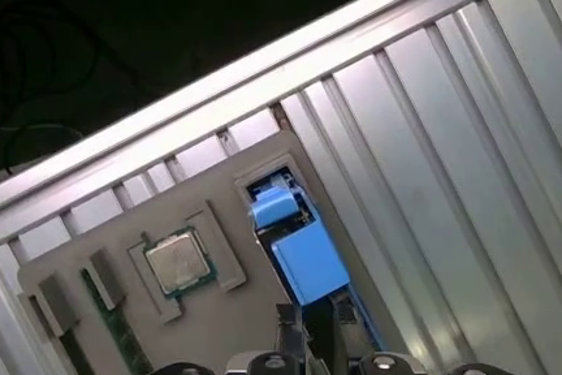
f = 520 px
open gripper how much for the processor chip?
1: 0.8 cm
2: 1.6 cm
3: 7.5 cm
4: 3.5 cm
4
